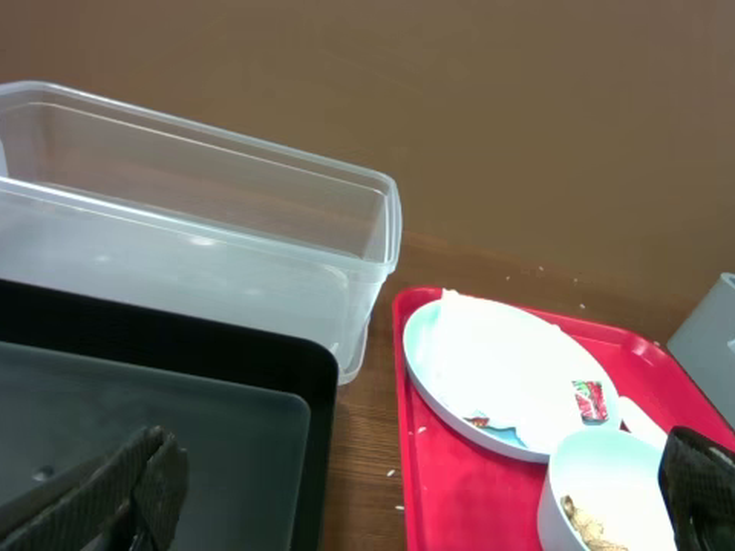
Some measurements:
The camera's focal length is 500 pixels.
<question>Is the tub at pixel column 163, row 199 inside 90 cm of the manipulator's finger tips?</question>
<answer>yes</answer>
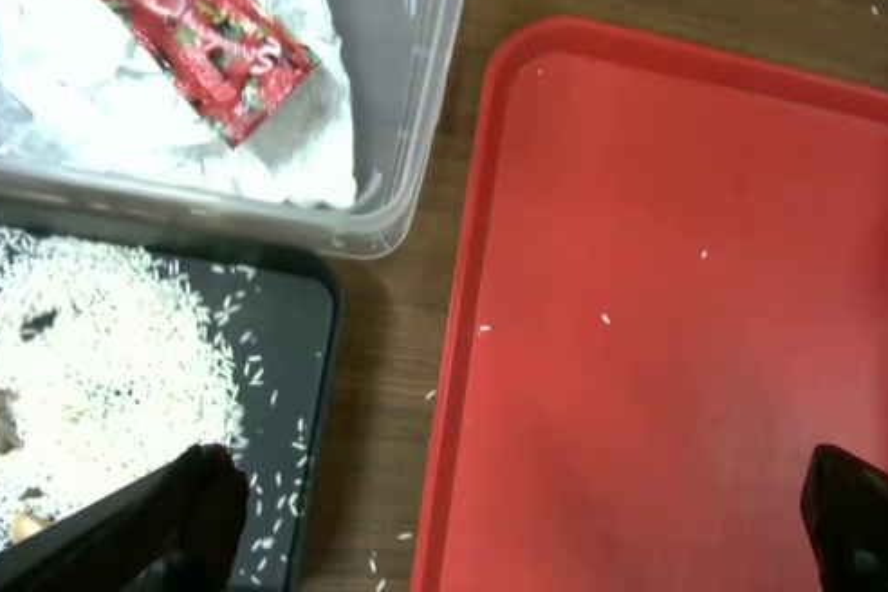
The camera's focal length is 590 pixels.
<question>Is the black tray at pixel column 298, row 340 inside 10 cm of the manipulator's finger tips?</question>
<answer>no</answer>
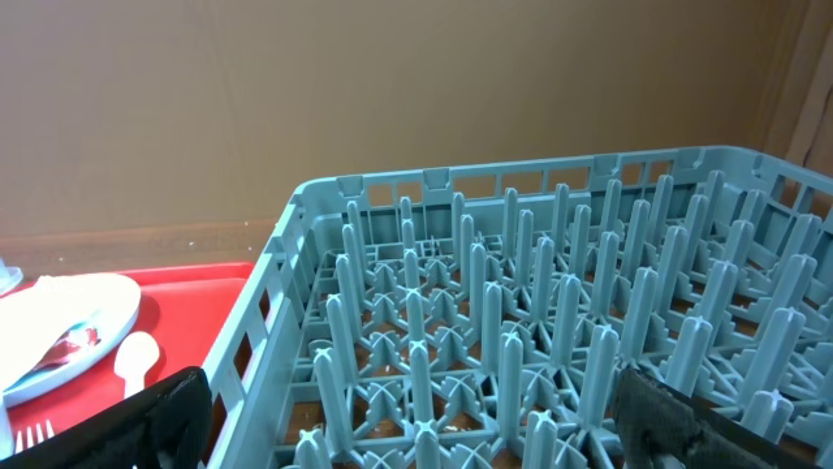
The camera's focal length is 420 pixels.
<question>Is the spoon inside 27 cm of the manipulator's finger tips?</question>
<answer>no</answer>
